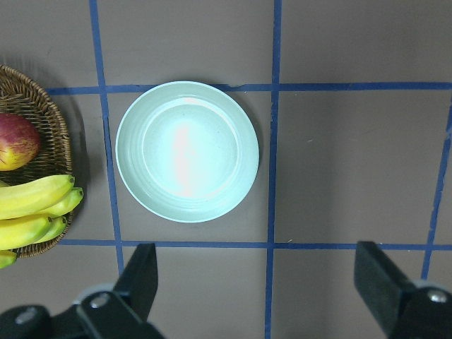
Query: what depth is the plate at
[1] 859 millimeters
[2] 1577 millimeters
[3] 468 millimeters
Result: 3
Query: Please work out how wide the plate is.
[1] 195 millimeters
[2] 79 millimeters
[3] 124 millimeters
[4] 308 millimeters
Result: 1
